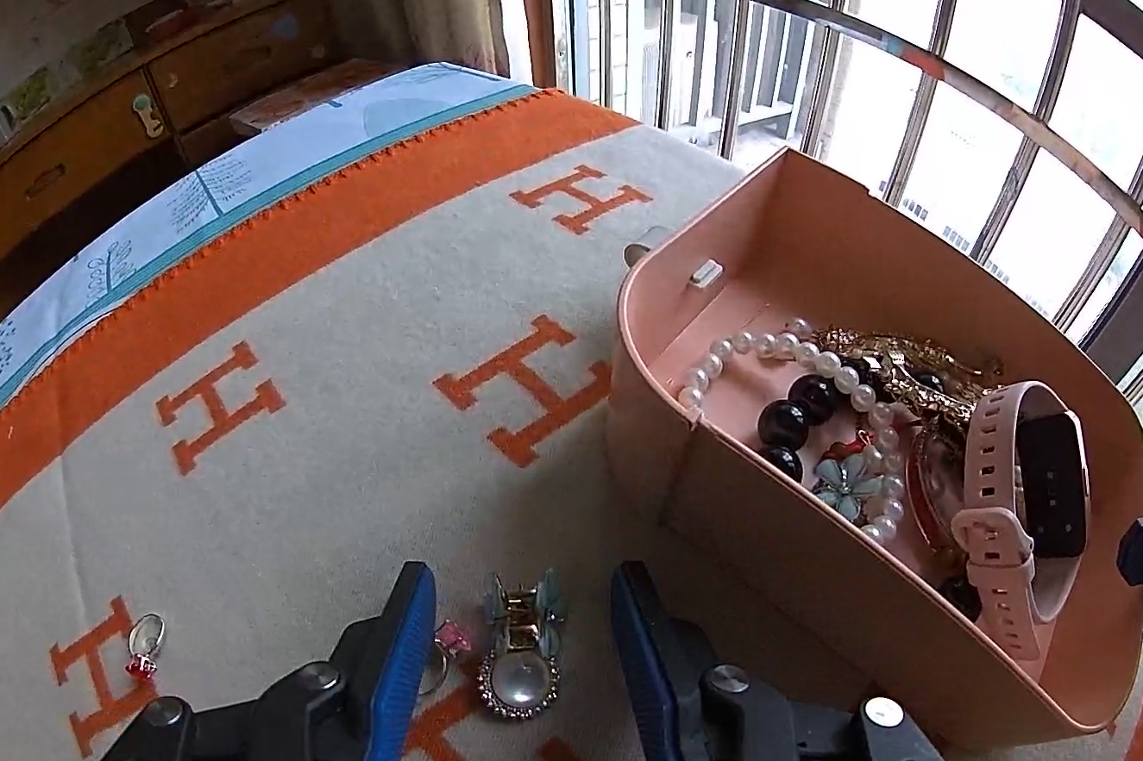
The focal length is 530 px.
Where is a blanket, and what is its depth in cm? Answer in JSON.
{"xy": [312, 516], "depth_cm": 14.5}
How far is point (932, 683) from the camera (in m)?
0.085
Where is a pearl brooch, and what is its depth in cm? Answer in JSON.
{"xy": [519, 684], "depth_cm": 11.5}
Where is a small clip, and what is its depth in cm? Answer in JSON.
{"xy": [524, 607], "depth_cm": 12.5}
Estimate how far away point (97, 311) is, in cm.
22.2
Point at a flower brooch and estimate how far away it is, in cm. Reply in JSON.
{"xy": [856, 486], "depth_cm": 11.9}
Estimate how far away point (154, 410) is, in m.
0.174
